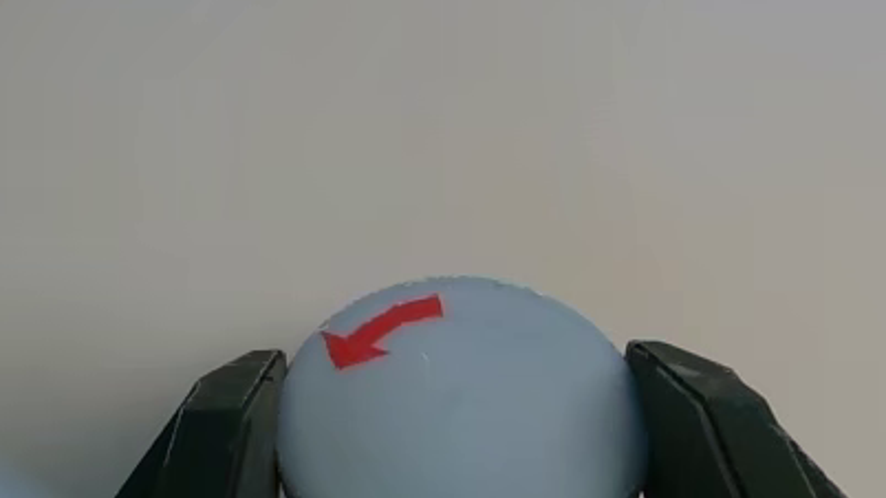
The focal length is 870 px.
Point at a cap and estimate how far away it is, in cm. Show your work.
Position in the image: (461, 437)
Opposite edges: (278, 445), (642, 445)
Span in the image = 642 - 278 = 364 px
Actual span ≈ 4.7 cm
Distance = focal length × actual span / span in the image = 870 × 4.7 / 364 = 11.2 cm
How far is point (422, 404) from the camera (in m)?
0.114
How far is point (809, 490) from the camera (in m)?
0.088
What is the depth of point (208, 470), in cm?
9.2
